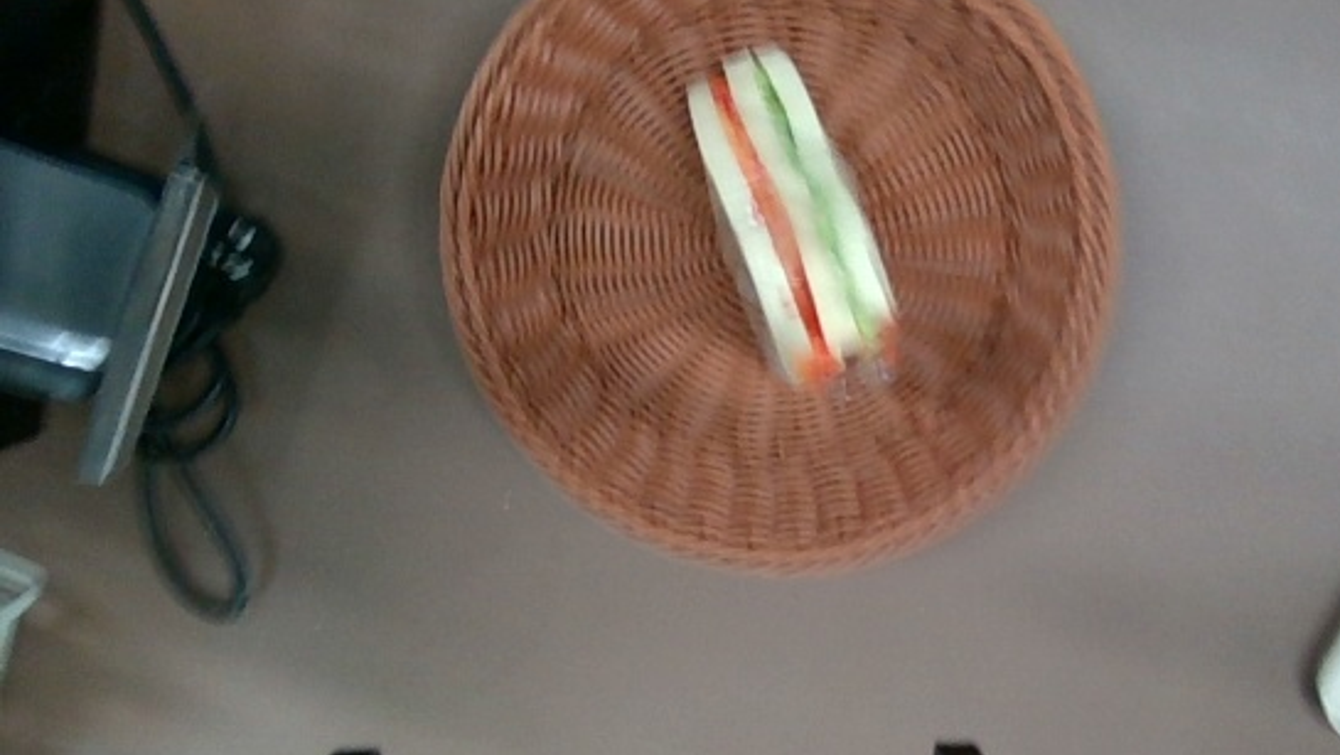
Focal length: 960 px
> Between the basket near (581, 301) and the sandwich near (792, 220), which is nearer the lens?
the sandwich
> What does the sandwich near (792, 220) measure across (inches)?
2.1 in
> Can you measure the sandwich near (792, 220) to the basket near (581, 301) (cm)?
14.1 cm
